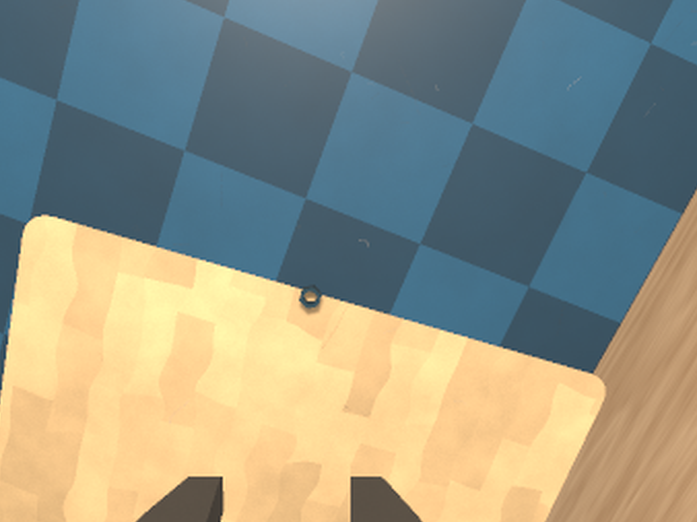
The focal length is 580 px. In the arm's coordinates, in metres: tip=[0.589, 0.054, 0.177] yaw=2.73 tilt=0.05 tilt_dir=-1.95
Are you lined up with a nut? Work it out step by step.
Nut: at (312, 289)
Going straight down, the gripper lands at: (314, 295)
Offset right in the image ≈ -0.001 m
Offset up in the image ≈ 0.004 m
Image right, in the arm's axes = (cos(yaw), sin(yaw)) = (cos(2.73), sin(2.73)) = (-0.916, 0.400)
Image up, in the arm's axes = (-sin(yaw), cos(yaw)) = (-0.400, -0.916)
Move = offset right · image right + offset up · image up = -0.001 · (-0.916, 0.400) + 0.004 · (-0.400, -0.916) = (-0.001, -0.004) m
Target = tip + move = (0.589, 0.054) + (-0.001, -0.004) = (0.588, 0.050) m
Length of the move = √((-0.001)² + (-0.004)²) = 0.004 m
Lined up (within 0.02 m)? 0.004 < 0.02, so yes
